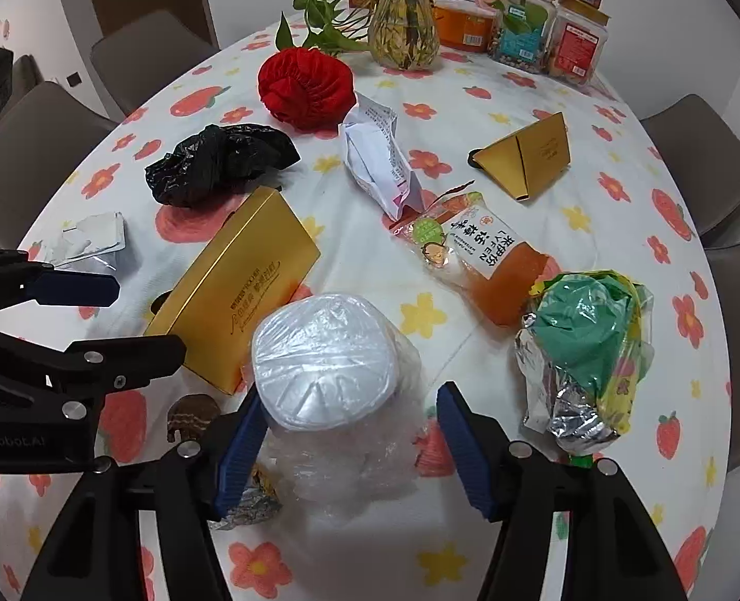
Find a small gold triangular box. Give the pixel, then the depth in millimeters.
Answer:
(533,160), 201 millimeters

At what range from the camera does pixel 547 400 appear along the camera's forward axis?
0.12 m

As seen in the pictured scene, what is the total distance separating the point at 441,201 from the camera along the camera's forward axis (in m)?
0.19

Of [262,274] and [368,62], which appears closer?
[262,274]

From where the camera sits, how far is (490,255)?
147mm

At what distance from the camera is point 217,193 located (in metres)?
0.22

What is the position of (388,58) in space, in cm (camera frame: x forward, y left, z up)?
(32.0, -2.8, 30.8)

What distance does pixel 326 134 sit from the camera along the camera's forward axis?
25.2cm

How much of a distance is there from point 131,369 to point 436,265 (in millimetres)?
152

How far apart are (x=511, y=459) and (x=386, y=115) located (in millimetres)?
222

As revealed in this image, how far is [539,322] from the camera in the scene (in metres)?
0.12

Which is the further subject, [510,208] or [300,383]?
[510,208]

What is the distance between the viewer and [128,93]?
0.55 m

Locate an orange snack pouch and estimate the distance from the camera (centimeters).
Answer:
(481, 254), 15.1 centimeters

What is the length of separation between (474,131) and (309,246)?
207 millimetres

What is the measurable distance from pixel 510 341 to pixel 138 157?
15.01 inches

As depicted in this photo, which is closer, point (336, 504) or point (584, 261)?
point (336, 504)

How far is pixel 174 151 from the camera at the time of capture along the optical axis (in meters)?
0.18

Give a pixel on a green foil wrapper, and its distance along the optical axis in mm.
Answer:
(583, 347), 105 mm

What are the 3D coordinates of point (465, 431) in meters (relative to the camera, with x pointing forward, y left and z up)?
(0.089, -0.030, -0.040)
